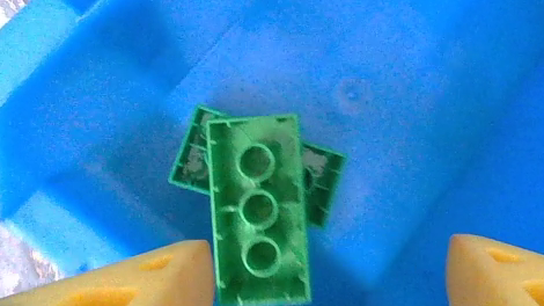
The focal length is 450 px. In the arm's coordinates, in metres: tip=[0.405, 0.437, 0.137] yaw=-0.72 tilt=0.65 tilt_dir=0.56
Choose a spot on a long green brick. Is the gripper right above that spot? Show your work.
Long green brick: at (257, 209)
Spot straight below the gripper: (290, 225)
Offset right in the picture ≈ -0.012 m
Offset up in the picture ≈ 0.006 m
Picture right, in the arm's axes = (cos(yaw), sin(yaw)) = (cos(-0.72), sin(-0.72)) = (0.752, -0.659)
Picture up, in the arm's axes = (-sin(yaw), cos(yaw)) = (0.659, 0.752)
Move = offset right × picture right + offset up × picture up = -0.012 × (0.752, -0.659) + 0.006 × (0.659, 0.752) = (-0.005, 0.012) m
Target = tip + move = (0.405, 0.437) + (-0.005, 0.012) = (0.400, 0.449) m
Length of the move = √((-0.005)² + 0.012²) = 0.013 m
Lined up (within 0.02 m)? 0.013 < 0.02, so yes
